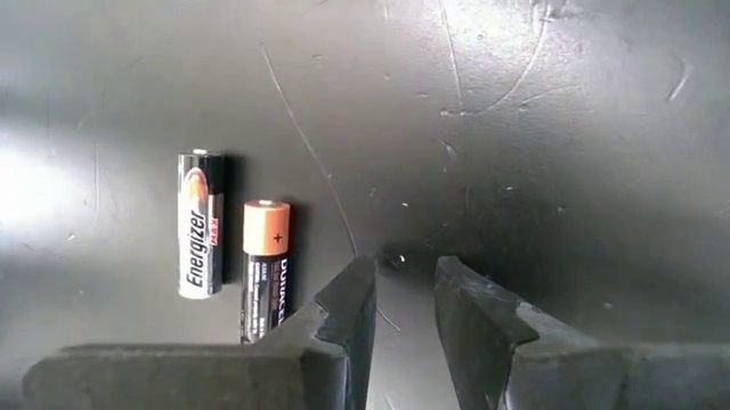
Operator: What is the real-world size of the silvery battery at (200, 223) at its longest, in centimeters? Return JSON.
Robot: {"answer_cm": 5.1}
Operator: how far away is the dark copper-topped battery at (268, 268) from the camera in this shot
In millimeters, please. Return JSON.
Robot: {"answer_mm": 117}
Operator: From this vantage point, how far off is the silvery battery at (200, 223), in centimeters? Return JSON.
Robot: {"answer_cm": 12.2}
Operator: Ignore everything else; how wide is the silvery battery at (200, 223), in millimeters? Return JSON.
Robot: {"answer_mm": 14}
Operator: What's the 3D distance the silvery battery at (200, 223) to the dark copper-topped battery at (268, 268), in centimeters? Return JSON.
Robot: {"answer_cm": 2.8}
